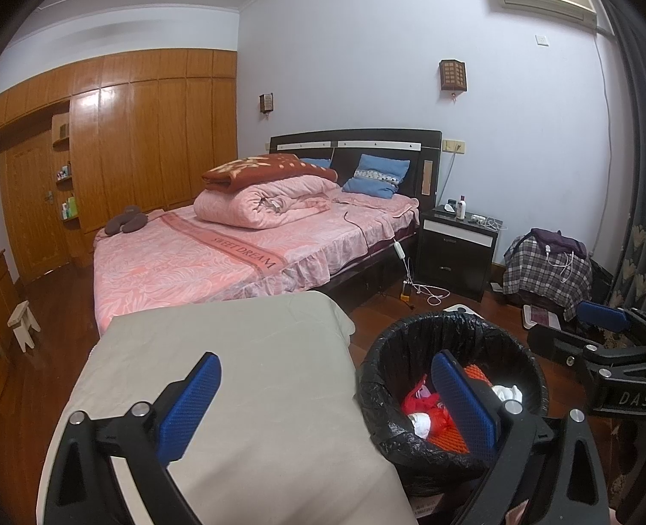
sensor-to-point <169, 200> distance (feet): 9.3
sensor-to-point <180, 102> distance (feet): 8.1
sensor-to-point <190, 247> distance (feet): 3.6
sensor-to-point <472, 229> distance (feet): 4.4
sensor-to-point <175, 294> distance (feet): 2.4
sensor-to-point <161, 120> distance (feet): 7.8
